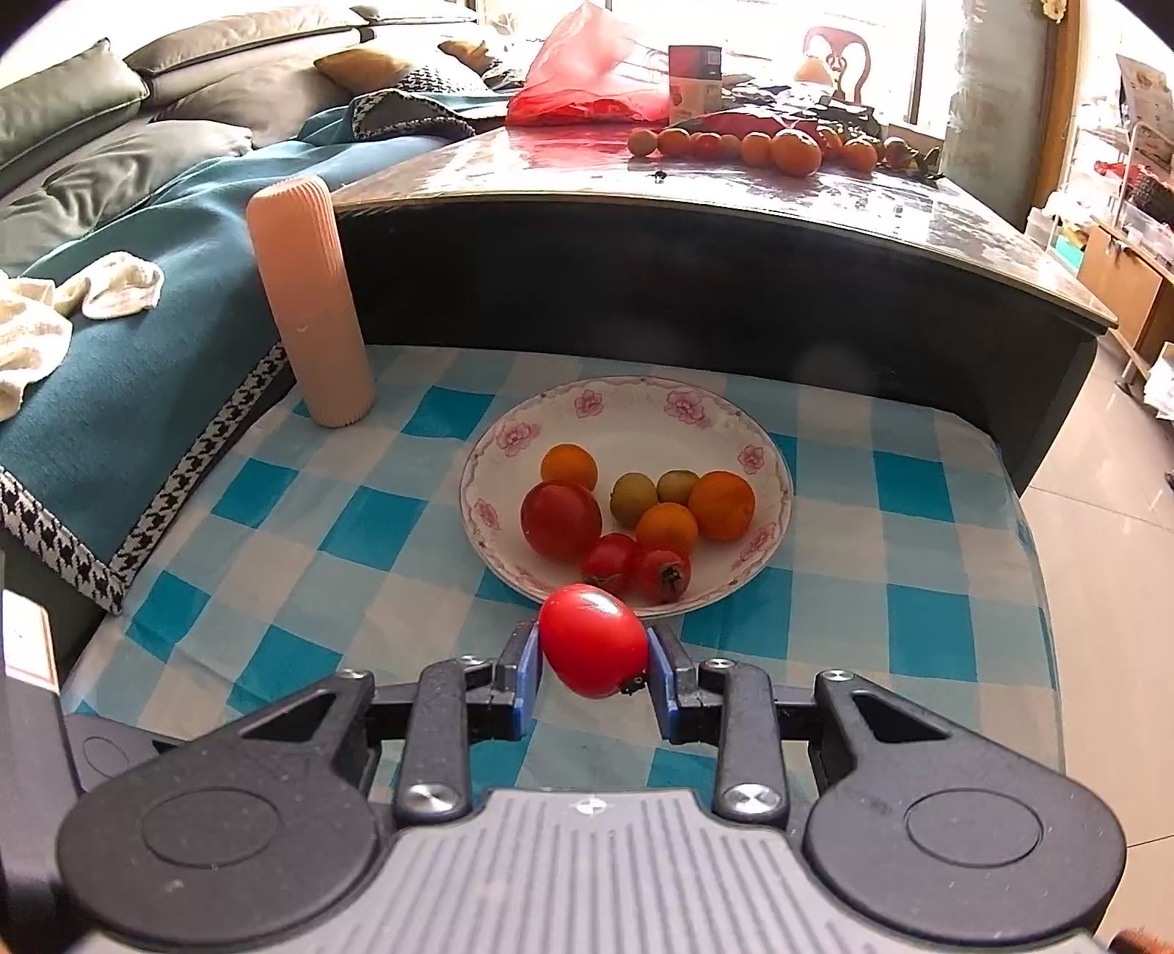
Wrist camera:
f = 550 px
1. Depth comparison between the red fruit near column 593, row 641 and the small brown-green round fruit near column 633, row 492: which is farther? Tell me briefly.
the small brown-green round fruit
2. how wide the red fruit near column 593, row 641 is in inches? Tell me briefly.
I'd say 1.0 in.
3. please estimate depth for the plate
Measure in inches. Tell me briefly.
The plate sits about 14.1 in away.
